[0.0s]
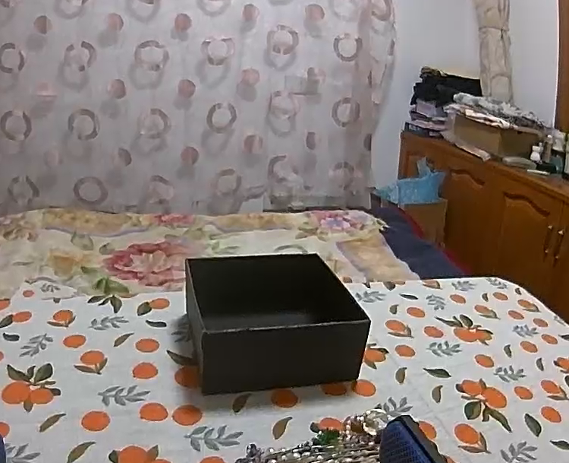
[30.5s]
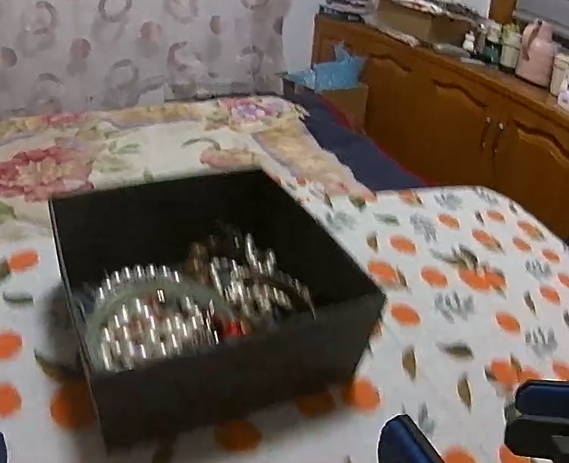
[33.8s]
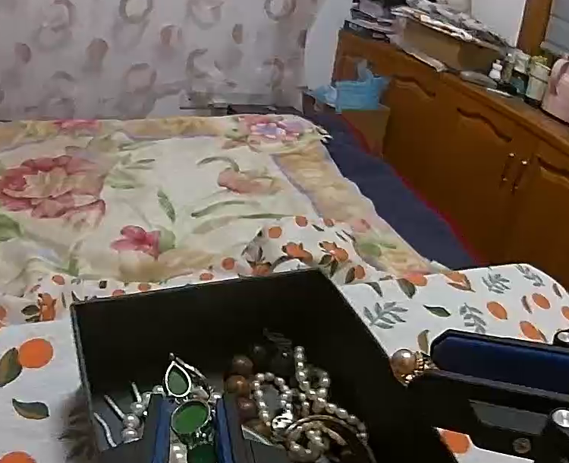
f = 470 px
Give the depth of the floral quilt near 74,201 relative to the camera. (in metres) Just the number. 0.87
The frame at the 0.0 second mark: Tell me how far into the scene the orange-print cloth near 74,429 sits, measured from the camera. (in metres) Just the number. 0.28
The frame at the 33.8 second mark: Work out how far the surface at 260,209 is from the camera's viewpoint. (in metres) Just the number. 0.97
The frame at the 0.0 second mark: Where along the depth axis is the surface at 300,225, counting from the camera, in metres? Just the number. 1.56
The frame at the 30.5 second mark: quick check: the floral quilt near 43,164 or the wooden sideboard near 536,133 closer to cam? floral quilt
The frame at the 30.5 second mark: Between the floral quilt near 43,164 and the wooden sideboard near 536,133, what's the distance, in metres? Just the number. 1.40
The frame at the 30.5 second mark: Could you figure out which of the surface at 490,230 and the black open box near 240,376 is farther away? surface at 490,230
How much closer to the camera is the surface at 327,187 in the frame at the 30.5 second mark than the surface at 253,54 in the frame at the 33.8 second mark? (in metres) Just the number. 1.02
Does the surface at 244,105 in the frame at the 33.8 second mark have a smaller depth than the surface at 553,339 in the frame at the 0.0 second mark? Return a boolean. false
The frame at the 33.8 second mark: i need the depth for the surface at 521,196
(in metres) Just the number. 1.39
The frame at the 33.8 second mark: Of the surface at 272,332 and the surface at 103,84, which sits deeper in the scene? surface at 103,84
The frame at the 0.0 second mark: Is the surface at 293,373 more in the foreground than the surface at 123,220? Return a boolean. true
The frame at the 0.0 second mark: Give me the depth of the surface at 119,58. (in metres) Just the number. 1.95
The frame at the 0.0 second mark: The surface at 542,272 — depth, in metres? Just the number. 1.53
